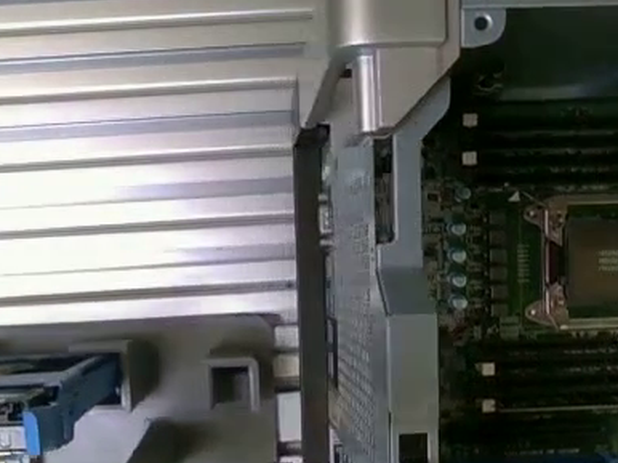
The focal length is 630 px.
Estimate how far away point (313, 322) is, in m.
0.363
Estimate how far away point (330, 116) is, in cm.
29.5
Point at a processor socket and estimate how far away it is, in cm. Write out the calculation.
Pixel: (617, 252)
Endpoints: (607, 196), (611, 327)
Apparent size = √((611 − 607)² + (327 − 196)²) = 131 px
Physical size ≈ 7.5 cm
Distance from the camera = focal length × physical size ÷ apparent size = 630 × 7.5 ÷ 131 = 36.1 cm
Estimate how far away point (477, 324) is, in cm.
35.8
